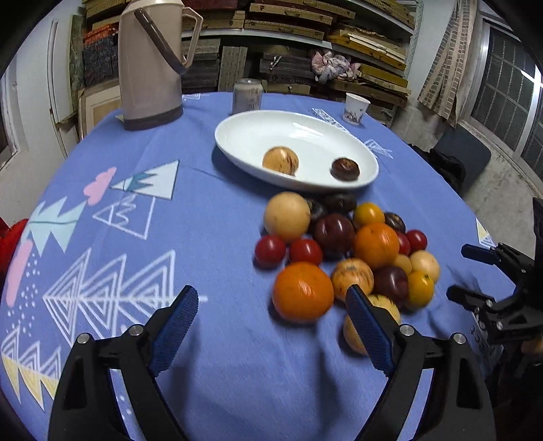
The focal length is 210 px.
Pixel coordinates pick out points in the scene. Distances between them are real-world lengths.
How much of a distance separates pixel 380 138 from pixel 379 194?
0.298 m

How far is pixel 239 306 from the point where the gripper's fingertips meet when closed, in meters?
0.043

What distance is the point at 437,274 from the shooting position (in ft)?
0.554

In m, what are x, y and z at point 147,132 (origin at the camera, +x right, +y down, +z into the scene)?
(-0.263, -0.208, 0.347)

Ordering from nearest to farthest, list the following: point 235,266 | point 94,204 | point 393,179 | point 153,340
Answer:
1. point 153,340
2. point 235,266
3. point 94,204
4. point 393,179

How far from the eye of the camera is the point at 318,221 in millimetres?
190

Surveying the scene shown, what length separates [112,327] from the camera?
0.120 metres

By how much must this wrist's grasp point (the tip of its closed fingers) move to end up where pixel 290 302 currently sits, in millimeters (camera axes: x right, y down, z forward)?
(12, 12, 2)

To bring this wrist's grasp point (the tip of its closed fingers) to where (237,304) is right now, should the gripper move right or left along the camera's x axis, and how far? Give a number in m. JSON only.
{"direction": "left", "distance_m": 0.027}

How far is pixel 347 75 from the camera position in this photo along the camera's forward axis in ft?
3.542

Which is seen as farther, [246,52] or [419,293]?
[246,52]

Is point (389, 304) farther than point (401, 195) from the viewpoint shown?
No

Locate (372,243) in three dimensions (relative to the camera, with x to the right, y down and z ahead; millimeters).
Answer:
(89, 11, 172)

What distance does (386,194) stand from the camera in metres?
0.293

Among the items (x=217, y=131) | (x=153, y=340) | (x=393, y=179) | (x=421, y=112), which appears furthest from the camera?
(x=421, y=112)

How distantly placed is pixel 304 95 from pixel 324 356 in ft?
5.074

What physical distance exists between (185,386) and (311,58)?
1651 mm

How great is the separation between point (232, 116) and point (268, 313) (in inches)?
12.38

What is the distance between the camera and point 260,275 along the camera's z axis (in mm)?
177

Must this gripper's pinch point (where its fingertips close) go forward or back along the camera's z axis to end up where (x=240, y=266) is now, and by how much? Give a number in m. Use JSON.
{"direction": "forward", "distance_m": 0.050}

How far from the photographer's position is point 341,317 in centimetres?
15.8

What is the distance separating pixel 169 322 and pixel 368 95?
66.91 inches

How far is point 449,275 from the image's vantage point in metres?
0.199

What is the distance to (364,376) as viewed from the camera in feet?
0.405

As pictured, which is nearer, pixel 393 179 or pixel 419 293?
pixel 419 293

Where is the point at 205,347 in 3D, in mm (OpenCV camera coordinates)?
(-48, 84, 129)

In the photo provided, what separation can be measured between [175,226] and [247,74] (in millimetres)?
1694
